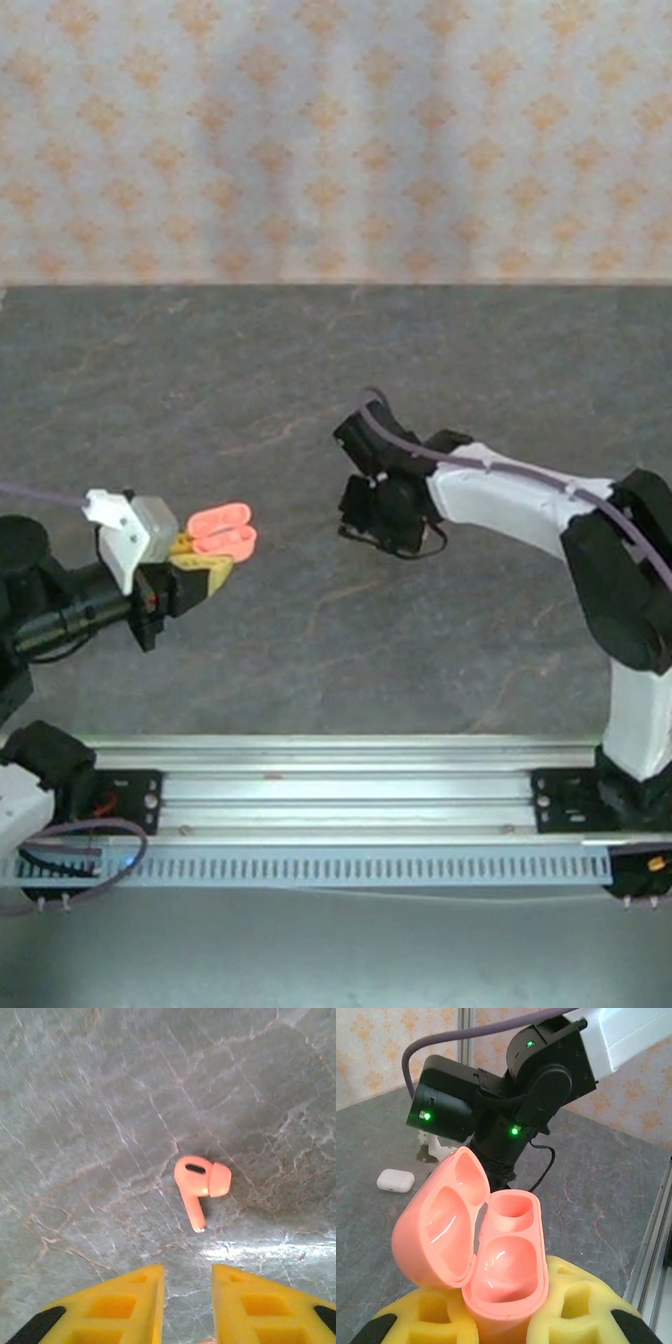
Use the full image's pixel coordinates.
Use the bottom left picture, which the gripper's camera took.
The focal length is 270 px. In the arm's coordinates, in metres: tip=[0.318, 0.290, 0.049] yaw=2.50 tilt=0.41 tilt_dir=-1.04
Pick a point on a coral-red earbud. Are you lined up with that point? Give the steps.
Coral-red earbud: pixel (201, 1183)
Spot straight below the gripper: (214, 1234)
Error right in the picture ≈ -0.003 m
Error up in the picture ≈ 0.028 m
Picture right, in the arm's axes = (cos(yaw), sin(yaw)) = (cos(2.50), sin(2.50)) = (-0.801, 0.598)
Picture up, in the arm's axes = (-sin(yaw), cos(yaw)) = (-0.598, -0.801)
Move = error right × picture right + error up × picture up = -0.003 × (-0.801, 0.598) + 0.028 × (-0.598, -0.801) = (-0.014, -0.024) m
Target = tip + move = (0.318, 0.290) + (-0.014, -0.024) = (0.304, 0.266) m
Distance to move = √((-0.014)² + (-0.024)²) = 0.028 m
Lined up (within 0.02 m)? 0.028 ≥ 0.02, so no
